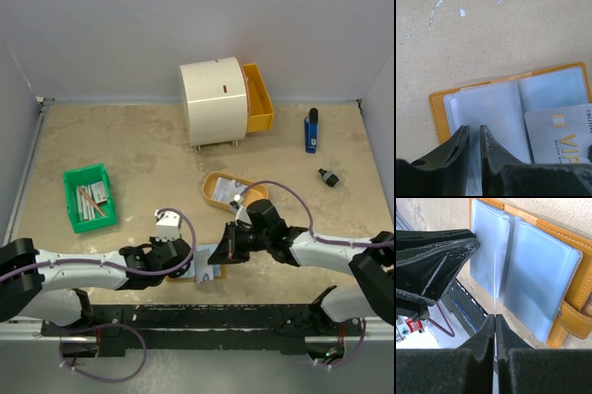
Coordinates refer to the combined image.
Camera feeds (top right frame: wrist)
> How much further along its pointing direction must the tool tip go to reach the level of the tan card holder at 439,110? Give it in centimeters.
1.8 cm
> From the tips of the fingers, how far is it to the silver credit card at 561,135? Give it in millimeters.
71 mm
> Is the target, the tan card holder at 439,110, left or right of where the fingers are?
left
